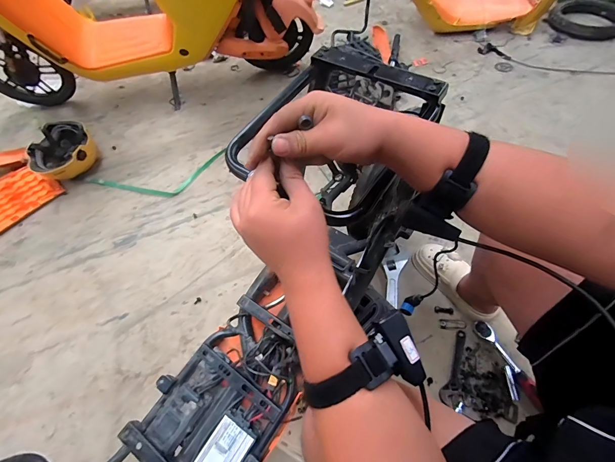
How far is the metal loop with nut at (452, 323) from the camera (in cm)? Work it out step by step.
Endpoints: (439, 324), (466, 325)
True size ≈ 7.7 cm
Size in the image = √((466 - 439)² + (325 - 324)²) = 27 px
Focal length ≈ 320 px
Distance = focal length × true size / size in the image = 320 × 7.7 / 27 = 91.3 cm
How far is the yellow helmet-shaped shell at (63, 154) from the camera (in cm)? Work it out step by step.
Endpoints: (26, 151), (99, 152)
True size ≈ 29.3 cm
Size in the image = √((99 - 26)² + (152 - 151)²) = 73 px
Distance = focal length × true size / size in the image = 320 × 29.3 / 73 = 128.4 cm
